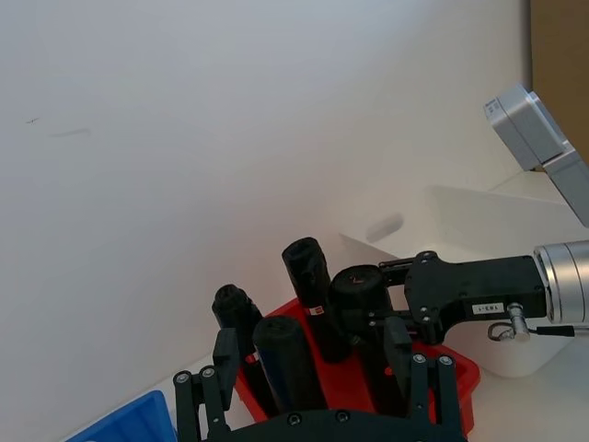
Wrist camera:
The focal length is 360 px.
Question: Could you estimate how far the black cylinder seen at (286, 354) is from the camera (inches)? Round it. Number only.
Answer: 11

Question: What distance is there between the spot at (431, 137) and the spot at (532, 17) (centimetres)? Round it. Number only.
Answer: 35

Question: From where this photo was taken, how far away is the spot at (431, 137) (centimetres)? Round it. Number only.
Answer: 69

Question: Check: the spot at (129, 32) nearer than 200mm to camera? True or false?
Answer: false

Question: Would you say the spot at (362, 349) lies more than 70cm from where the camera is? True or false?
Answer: false

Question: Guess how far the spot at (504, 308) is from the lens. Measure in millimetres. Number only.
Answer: 256

